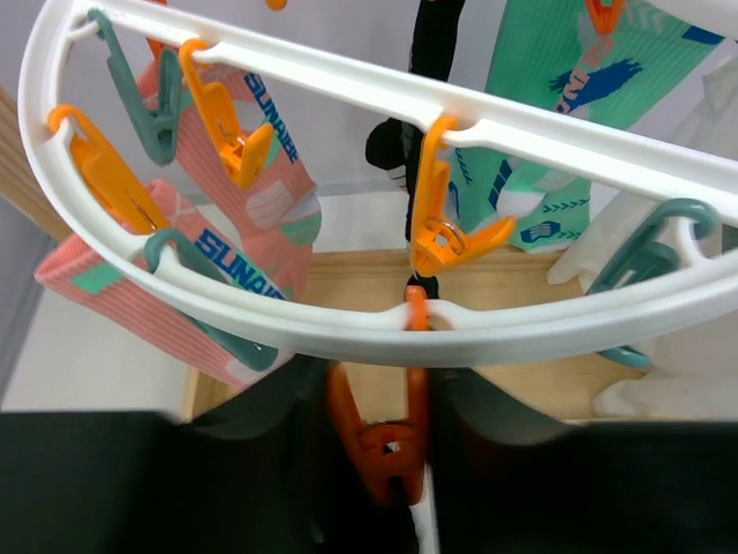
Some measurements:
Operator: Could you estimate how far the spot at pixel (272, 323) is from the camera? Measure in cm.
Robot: 10.3
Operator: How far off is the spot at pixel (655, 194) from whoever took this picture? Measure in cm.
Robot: 10.5
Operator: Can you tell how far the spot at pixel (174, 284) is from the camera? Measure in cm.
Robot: 11.1
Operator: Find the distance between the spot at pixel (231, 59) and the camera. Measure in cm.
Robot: 15.3
